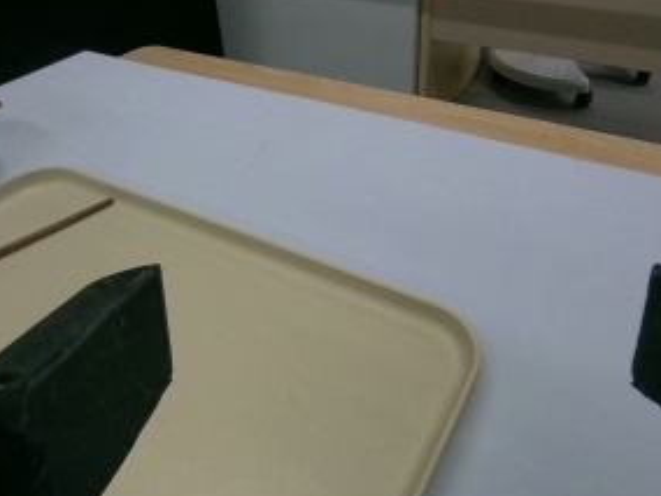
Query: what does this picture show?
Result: a wrist camera view of dark gripper fingers over a beige tray with a thin brown stick on it, on a table covered in white.
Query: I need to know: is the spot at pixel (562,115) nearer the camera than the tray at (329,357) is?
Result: No.
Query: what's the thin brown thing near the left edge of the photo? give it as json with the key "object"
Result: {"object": "thin brown stick"}
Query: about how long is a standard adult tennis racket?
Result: about 27 inches (69 cm)
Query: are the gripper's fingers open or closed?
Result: the gripper's fingers are open, with a wide gap between them.
